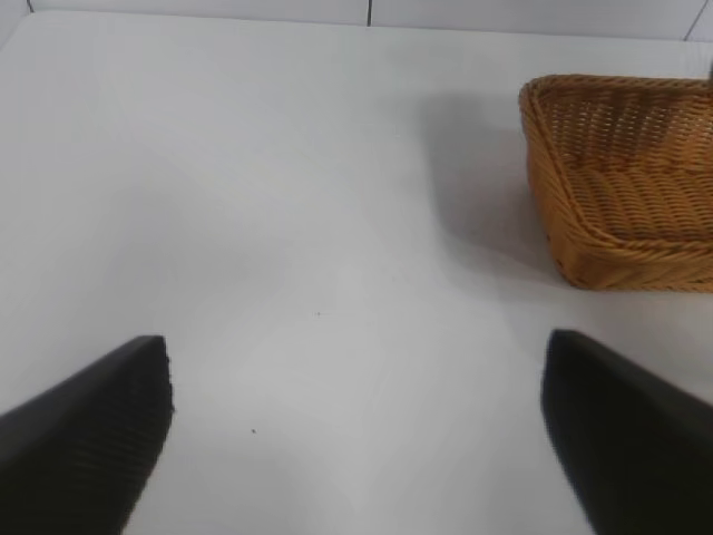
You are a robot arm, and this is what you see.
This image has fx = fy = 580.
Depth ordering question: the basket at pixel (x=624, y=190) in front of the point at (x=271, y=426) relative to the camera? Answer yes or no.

No

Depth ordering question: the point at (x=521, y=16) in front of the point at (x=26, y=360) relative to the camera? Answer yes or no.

No

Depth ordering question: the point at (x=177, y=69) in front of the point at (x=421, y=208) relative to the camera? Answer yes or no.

No

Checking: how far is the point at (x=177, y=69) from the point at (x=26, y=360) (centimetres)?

34.1

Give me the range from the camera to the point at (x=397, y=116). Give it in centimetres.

58.0

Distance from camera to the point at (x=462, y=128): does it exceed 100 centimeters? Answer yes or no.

No

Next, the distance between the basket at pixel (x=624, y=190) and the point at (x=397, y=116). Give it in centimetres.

22.4

